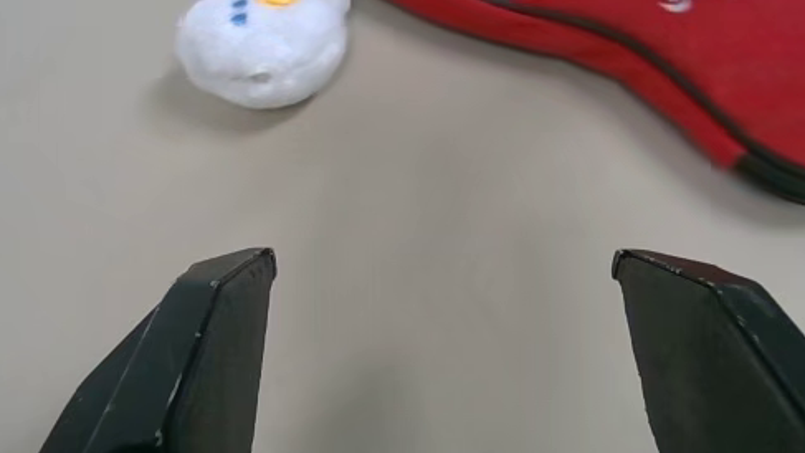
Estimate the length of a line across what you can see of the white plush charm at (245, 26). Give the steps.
Real size ≈ 5.2 cm
Endpoints: (181, 21), (345, 34)
Apparent size = √((345 − 181)² + (34 − 21)²) = 165 px
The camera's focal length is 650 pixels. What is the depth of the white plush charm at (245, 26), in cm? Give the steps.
Depth = focal length × real size ÷ apparent size = 650 × 5.2 ÷ 165 = 20.5 cm
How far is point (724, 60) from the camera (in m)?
0.19
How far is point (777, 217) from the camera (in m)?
0.17
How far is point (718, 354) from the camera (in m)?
0.07
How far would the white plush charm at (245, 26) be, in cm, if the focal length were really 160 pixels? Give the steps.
Depth = focal length × real size ÷ apparent size = 160 × 5.2 ÷ 165 = 5.0 cm
